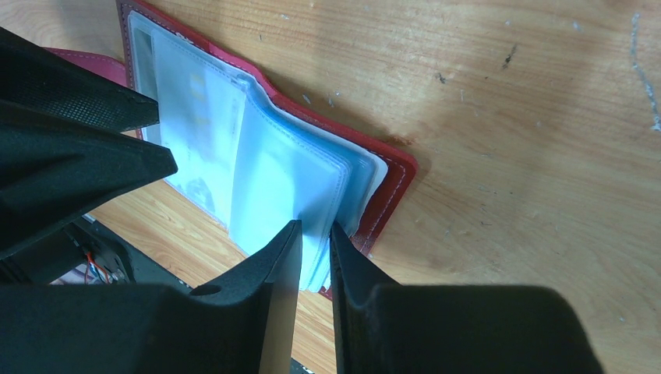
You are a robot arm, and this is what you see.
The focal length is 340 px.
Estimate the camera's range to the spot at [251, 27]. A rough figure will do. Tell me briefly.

That's 13 cm.

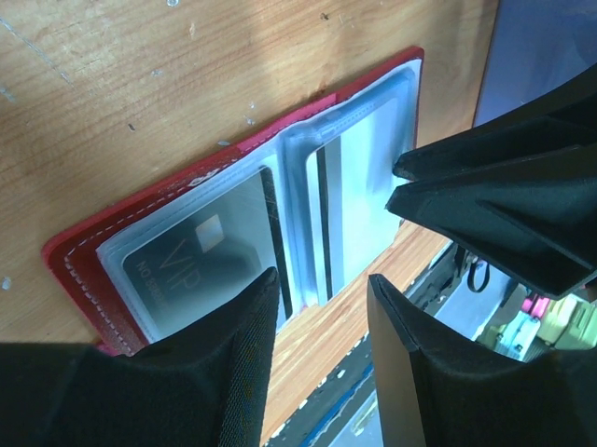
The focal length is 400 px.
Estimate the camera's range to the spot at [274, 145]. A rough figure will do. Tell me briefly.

That's 13 cm.

